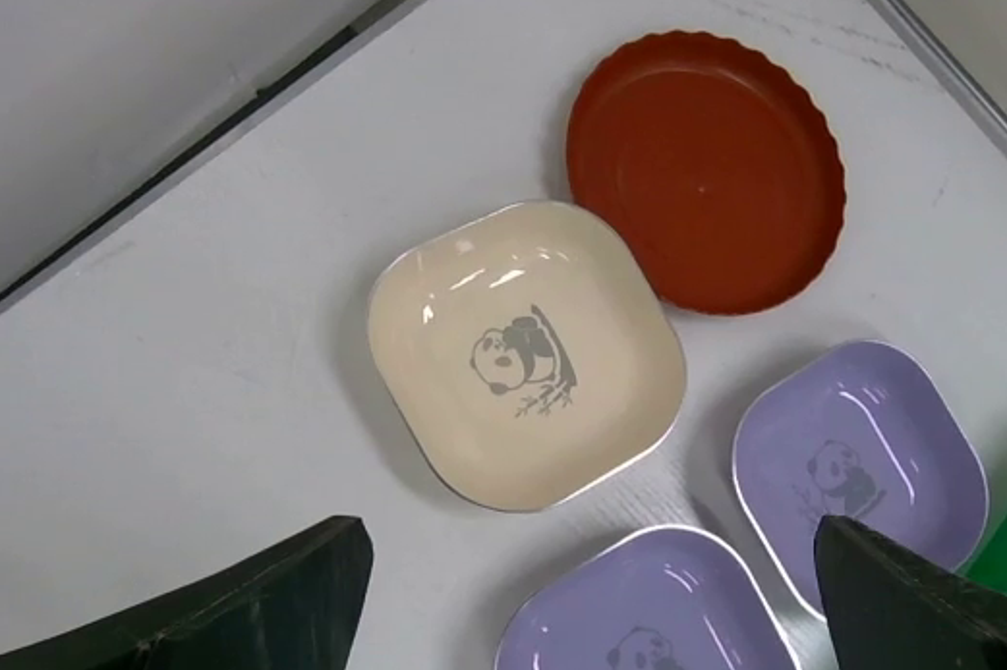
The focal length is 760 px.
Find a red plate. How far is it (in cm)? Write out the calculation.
Position in the image: (700, 149)
Endpoints: (610, 57), (811, 281)
Size in pixels = √((811 - 610)² + (281 - 57)²) = 301 px
Physical size ≈ 17.4 cm
Distance from the camera = focal length × physical size / size in pixels = 760 × 17.4 / 301 = 43.9 cm
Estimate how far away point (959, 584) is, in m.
0.104
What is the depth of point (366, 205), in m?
0.395
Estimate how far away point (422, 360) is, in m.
0.391
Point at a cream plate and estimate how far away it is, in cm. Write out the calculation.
Position in the image: (524, 342)
Endpoints: (461, 228), (595, 481)
Size in pixels = √((595 - 461)² + (481 - 228)²) = 286 px
Physical size ≈ 14.5 cm
Distance from the camera = focal length × physical size / size in pixels = 760 × 14.5 / 286 = 38.5 cm
